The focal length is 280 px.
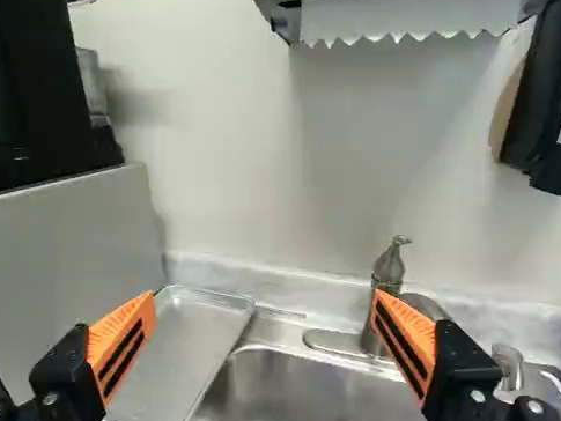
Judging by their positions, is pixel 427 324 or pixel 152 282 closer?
pixel 427 324

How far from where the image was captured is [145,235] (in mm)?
559

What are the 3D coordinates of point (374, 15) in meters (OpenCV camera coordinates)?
(0.088, -0.183, 0.284)

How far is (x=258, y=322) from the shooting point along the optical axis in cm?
56.2

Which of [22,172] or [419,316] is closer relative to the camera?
[419,316]

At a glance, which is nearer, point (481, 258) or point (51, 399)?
point (51, 399)

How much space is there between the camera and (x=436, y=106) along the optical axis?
18.46 inches

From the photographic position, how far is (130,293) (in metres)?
0.529

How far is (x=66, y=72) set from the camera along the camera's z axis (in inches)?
15.96

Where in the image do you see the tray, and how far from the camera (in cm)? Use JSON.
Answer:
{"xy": [183, 354], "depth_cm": 47.3}

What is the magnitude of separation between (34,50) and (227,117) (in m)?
0.296

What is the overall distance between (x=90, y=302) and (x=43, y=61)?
1.206ft

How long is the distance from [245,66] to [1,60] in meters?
0.346

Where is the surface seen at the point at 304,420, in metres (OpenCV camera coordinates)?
(0.047, 0.400, 0.492)

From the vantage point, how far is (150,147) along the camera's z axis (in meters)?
0.610

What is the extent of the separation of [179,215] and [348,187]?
38.4 cm

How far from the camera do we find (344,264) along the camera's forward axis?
1.891 feet

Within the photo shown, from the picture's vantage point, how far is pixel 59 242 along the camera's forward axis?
1.246 ft
